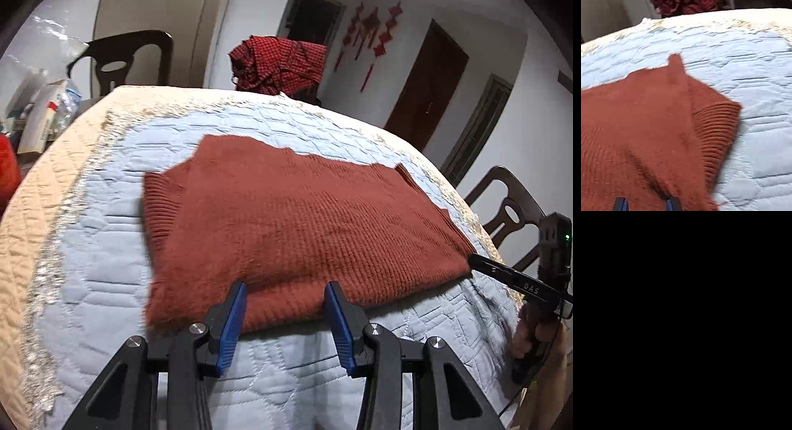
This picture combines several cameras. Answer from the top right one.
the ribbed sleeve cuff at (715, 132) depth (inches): 6
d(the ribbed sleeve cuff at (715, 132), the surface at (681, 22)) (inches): 15
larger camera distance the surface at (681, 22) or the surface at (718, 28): surface at (681, 22)
